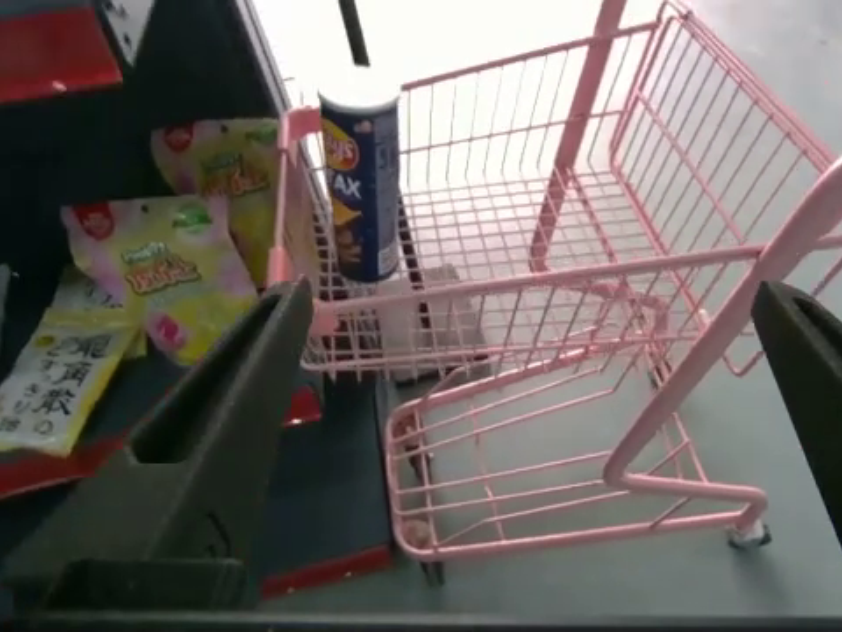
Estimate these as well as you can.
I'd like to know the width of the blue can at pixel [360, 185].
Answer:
0.065 m
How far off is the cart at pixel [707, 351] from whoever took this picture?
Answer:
0.511 m
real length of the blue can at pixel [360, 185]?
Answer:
0.214 m
